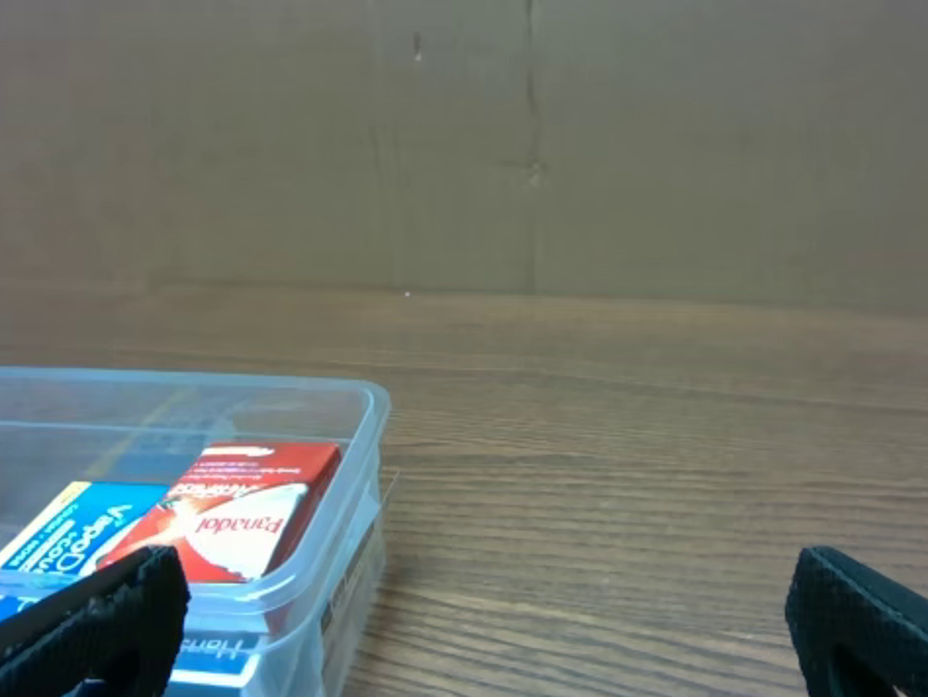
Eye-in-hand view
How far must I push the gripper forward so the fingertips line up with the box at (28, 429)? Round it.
22 centimeters

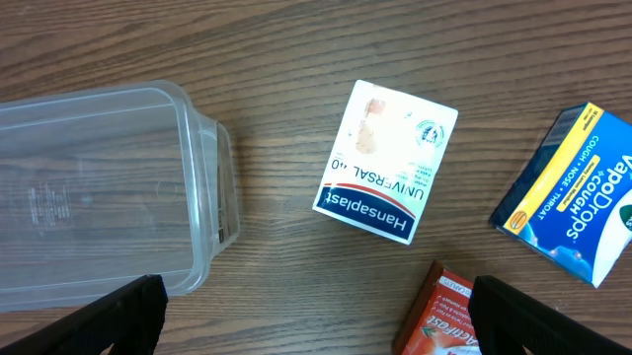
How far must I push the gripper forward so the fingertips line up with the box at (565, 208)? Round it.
13 centimeters

